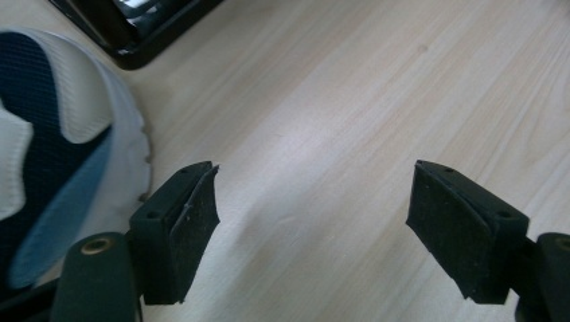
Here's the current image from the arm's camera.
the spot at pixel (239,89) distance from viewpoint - 16.3 cm
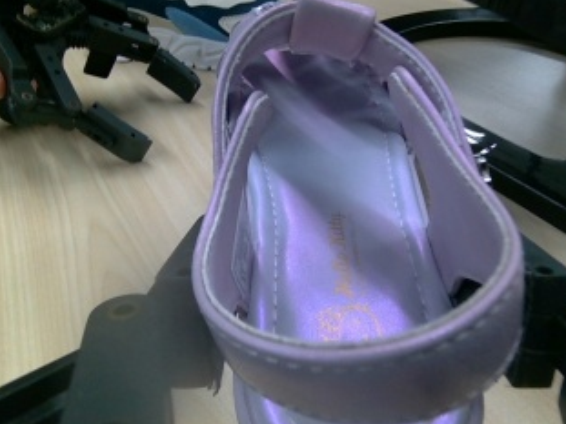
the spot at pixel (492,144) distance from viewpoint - 21.7 cm
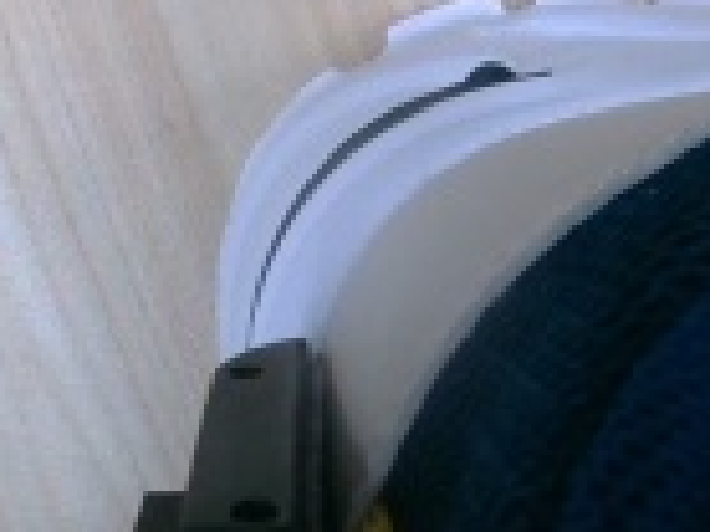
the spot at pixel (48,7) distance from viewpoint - 14.8 cm
